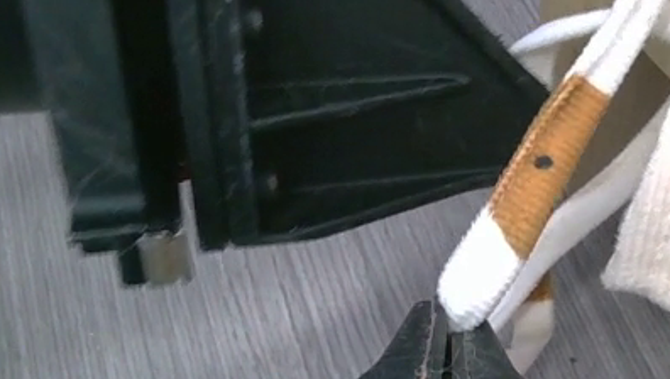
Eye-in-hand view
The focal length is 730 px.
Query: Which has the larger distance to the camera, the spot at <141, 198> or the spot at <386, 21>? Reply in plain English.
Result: Given the spot at <141, 198> and the spot at <386, 21>, the farther one from the lens is the spot at <386, 21>.
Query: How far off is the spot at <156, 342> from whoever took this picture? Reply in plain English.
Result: The depth of the spot at <156, 342> is 263 mm.
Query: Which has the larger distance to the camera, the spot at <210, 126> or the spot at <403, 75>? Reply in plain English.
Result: Between the spot at <210, 126> and the spot at <403, 75>, the one lying at greater depth is the spot at <403, 75>.
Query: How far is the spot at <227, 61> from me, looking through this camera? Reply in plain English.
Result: In this image, the depth of the spot at <227, 61> is roughly 120 mm.
